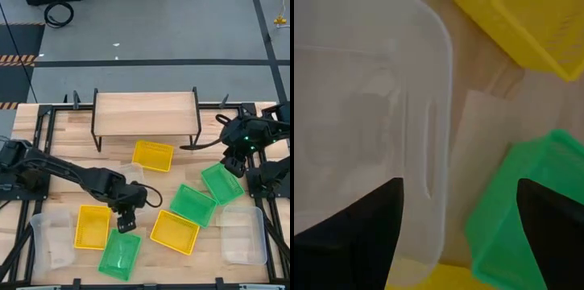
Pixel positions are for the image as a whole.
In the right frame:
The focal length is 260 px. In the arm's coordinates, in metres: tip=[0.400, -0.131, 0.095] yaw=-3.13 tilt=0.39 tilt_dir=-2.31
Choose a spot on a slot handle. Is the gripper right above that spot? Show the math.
Slot handle: at (429, 153)
Where the gripper would land: (420, 163)
Error right in the image ≈ 0.007 m
Error up in the image ≈ 0.008 m
Image right, in the arm's axes = (cos(yaw), sin(yaw)) = (cos(-3.13), sin(-3.13)) = (-1.000, -0.012)
Image up, in the arm's axes = (-sin(yaw), cos(yaw)) = (0.012, -1.000)
Move = error right × image right + error up × image up = 0.007 × (-1.000, -0.012) + 0.008 × (0.012, -1.000) = (-0.007, -0.008) m
New position = tip + move = (0.400, -0.131) + (-0.007, -0.008) = (0.393, -0.139) m
Distance to move = √((-0.007)² + (-0.008)²) = 0.011 m
Lined up (within 0.02 m)? 0.011 < 0.02, so yes
